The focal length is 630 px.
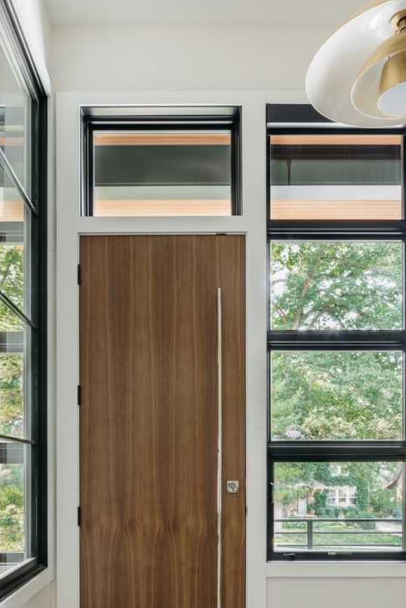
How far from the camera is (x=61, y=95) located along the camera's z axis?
3.05 meters

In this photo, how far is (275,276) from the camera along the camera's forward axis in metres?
3.11

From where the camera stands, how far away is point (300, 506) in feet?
9.80

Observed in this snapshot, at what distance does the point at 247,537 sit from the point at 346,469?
576mm

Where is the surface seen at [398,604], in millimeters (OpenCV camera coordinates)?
(907, 1390, 2877)

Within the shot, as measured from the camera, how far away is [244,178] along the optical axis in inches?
120

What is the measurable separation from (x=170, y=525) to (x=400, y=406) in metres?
1.24

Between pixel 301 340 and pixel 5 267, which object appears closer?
pixel 5 267

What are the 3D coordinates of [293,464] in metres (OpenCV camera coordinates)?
(0.43, 0.77, 3.01)

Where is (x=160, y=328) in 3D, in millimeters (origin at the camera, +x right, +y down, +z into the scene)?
(-200, 118, 2974)

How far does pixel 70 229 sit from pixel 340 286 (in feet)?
4.33

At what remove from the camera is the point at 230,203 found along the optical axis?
3146mm

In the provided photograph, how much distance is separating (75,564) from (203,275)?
57.7 inches

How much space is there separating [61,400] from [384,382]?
1544 millimetres

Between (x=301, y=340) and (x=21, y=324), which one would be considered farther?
(x=301, y=340)

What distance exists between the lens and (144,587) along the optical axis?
2837 millimetres

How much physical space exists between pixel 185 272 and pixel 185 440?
0.79m

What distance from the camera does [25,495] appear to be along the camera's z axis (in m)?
2.59

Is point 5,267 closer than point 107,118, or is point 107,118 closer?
point 5,267

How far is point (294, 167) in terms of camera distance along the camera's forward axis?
125 inches

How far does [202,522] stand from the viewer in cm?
287
